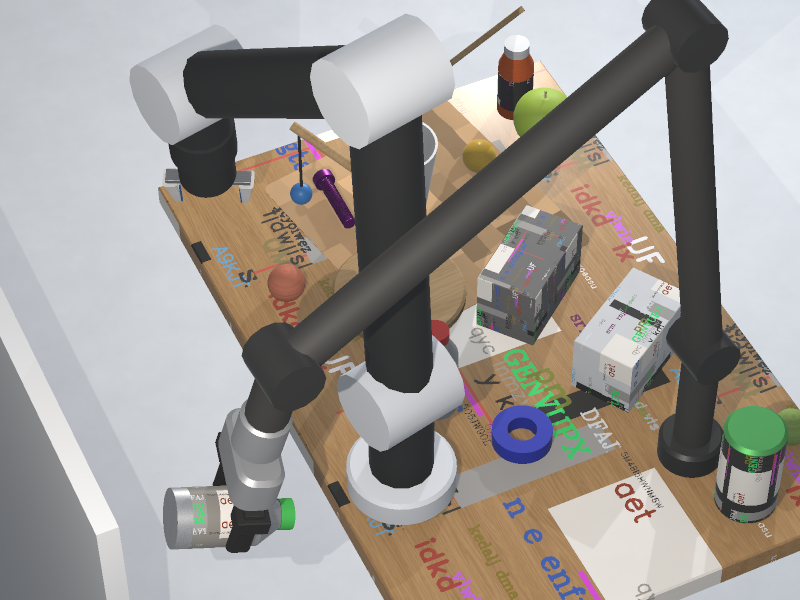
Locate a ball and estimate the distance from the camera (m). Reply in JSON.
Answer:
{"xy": [478, 155], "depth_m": 2.962}

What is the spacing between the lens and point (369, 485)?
2640 millimetres

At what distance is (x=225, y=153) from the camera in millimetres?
2615

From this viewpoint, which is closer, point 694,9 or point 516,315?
point 694,9

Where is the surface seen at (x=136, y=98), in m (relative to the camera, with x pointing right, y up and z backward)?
(-0.267, 0.204, -2.561)

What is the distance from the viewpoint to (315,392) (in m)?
2.196

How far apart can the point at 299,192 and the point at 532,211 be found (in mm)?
263

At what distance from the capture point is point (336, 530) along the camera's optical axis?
3.528 m

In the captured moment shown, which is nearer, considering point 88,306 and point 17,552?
point 17,552

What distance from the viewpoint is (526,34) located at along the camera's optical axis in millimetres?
4205

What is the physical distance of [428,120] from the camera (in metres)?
3.050

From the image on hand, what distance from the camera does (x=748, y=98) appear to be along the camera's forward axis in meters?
4.100

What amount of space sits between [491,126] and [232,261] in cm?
37.4

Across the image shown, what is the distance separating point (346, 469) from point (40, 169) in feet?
4.884

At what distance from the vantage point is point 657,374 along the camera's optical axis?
2.784 metres

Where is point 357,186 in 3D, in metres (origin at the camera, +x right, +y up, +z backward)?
(-0.039, 0.105, -2.340)

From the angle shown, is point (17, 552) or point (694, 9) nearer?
point (694, 9)

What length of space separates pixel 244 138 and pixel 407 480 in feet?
4.953
